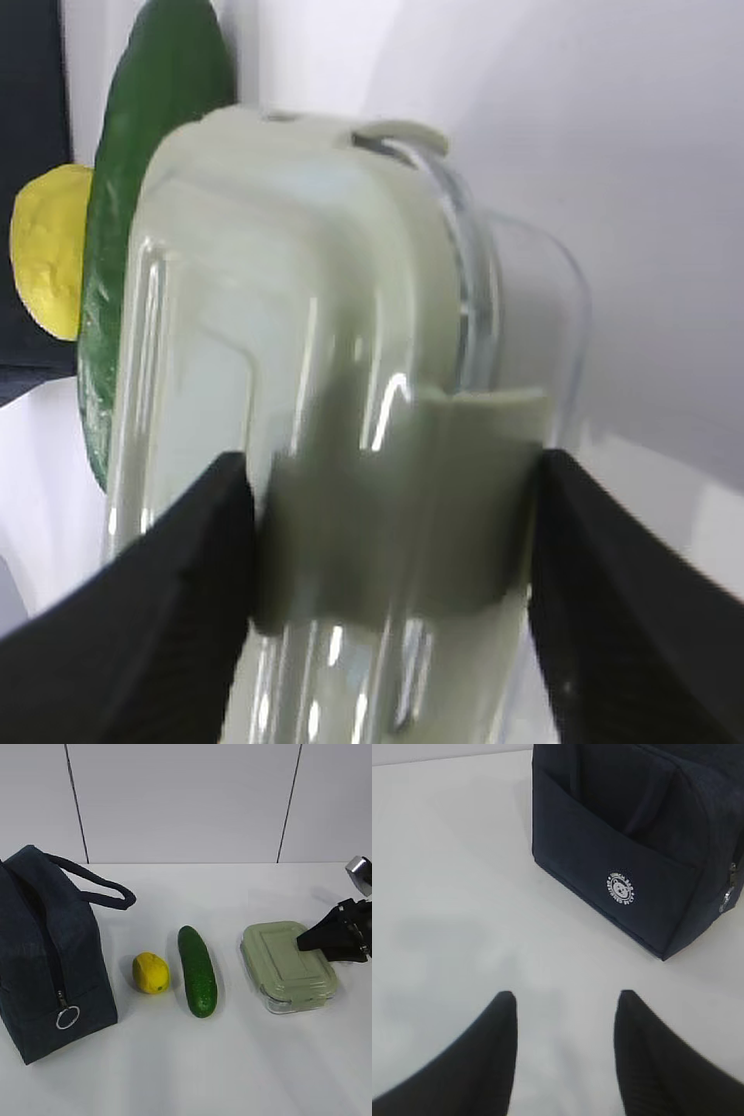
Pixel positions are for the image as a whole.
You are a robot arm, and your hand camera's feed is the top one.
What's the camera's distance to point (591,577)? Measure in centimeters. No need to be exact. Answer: 9 cm
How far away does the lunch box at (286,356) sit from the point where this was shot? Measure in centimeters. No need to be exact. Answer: 11 cm
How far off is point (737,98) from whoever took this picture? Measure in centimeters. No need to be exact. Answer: 12 cm
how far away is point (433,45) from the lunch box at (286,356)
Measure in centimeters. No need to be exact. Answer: 10 cm
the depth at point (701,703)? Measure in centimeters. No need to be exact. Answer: 6 cm
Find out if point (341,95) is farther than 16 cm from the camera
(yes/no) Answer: Yes
